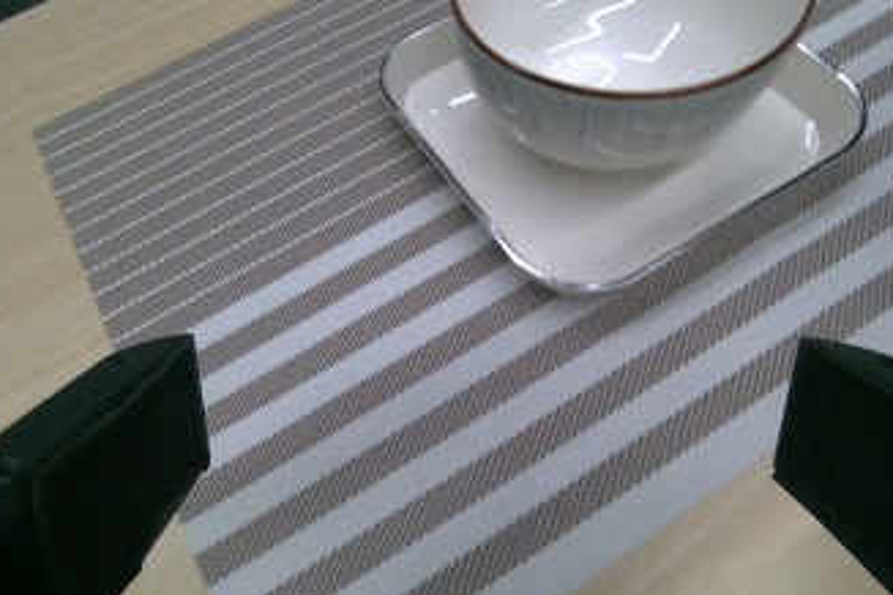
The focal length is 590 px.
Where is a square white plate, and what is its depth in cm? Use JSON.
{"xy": [588, 225], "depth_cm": 22.9}
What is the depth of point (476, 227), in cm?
23.5
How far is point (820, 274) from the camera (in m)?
0.211
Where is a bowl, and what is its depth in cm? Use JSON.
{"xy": [626, 53], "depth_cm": 26.4}
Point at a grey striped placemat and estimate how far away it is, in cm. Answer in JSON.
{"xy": [473, 427], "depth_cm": 20.0}
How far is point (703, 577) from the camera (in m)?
0.173
